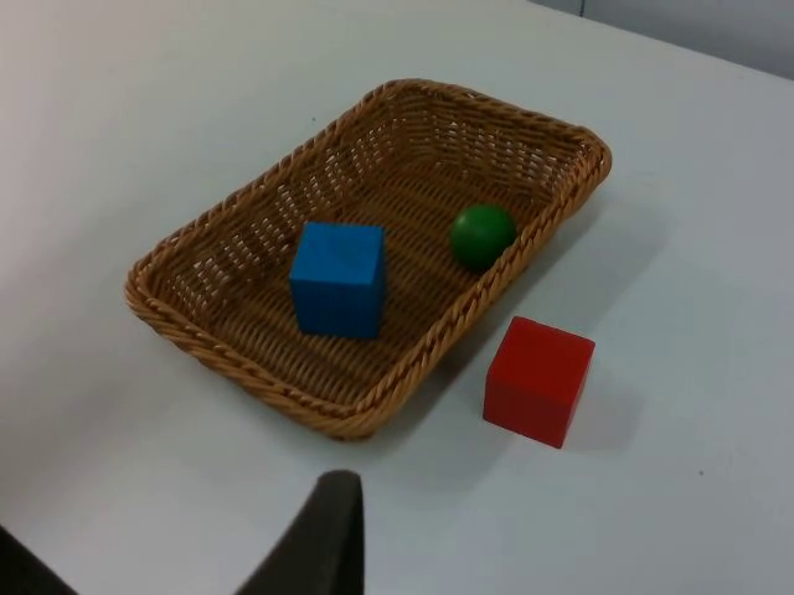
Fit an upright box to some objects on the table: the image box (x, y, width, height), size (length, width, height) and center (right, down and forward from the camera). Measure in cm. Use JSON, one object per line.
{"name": "red cube", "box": [484, 317, 110, 132], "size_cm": [5.0, 4.8, 4.9], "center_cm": [8.2, 5.2, 44.2]}

